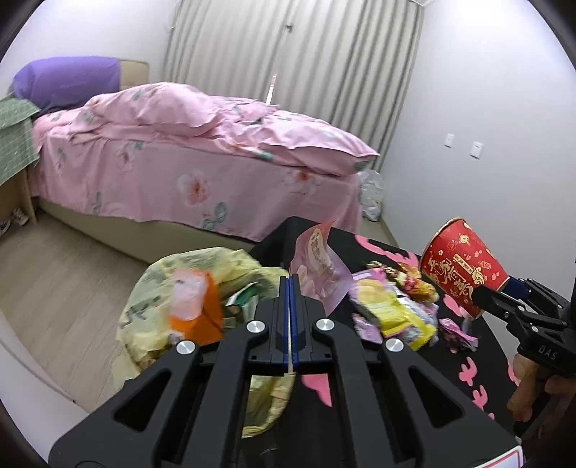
Prompt: Which is closer to where the photo was taken from, the orange pack seen at (196, 306) or the pink bed seen at (187, 151)?
Response: The orange pack

Prompt: The pink snack wrapper seen at (319, 268) further away than the yellow trash bag seen at (187, 288)? Write 1 for yes and 0 for no.
Response: 0

Prompt: Is the separation between the spot at (197, 52) and the camera under 77 centimetres? Write 1 for yes and 0 for no.
Response: 0

Prompt: What's the range from the camera to the spot at (178, 124)?
Response: 50.2 centimetres

Prompt: What distance is the spot at (448, 148) from the camera at?
Response: 109.3 centimetres

Prompt: For this image, is the camera closer to the spot at (271, 85) or not, when compared with the spot at (261, 327)? Write 1 for yes and 0 for no.
Response: 0

